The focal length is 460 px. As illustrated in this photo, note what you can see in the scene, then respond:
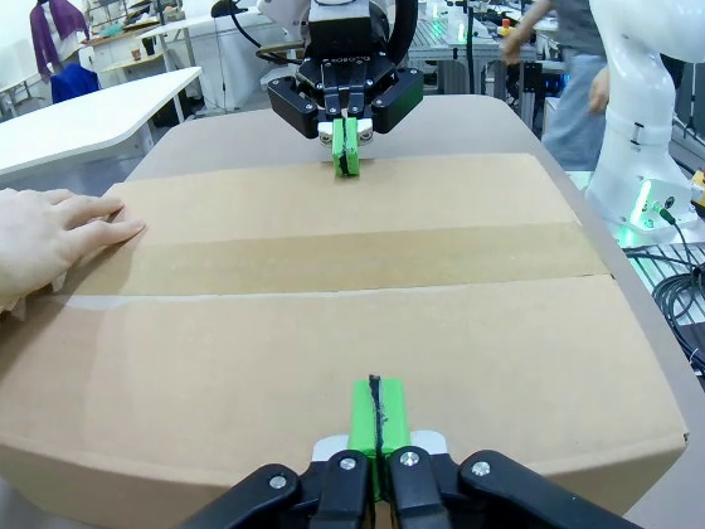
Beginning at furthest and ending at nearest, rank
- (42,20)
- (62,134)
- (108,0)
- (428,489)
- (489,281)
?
(108,0)
(42,20)
(62,134)
(489,281)
(428,489)

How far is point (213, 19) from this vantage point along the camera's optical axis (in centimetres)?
280.7

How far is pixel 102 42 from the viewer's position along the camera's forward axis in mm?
3380

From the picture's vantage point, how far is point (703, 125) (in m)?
2.739

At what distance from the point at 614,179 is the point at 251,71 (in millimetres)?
3557

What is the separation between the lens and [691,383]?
0.268 metres

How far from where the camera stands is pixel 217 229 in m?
0.278

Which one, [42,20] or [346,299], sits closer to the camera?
[346,299]

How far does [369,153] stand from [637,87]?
411mm

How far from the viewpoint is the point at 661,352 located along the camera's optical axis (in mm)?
295

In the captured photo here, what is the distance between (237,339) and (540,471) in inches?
5.16

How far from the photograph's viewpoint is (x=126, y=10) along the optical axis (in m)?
3.750

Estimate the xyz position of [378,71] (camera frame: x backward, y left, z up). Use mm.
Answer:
(-349, -22, 157)

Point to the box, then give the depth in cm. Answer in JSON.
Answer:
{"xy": [315, 333], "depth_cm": 19.6}

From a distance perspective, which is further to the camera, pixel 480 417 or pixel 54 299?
pixel 54 299

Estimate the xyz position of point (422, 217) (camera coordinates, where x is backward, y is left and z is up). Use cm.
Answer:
(-26.8, -4.2, 2.8)

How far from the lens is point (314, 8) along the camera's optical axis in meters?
0.345

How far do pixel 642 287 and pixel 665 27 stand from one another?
15.07 inches
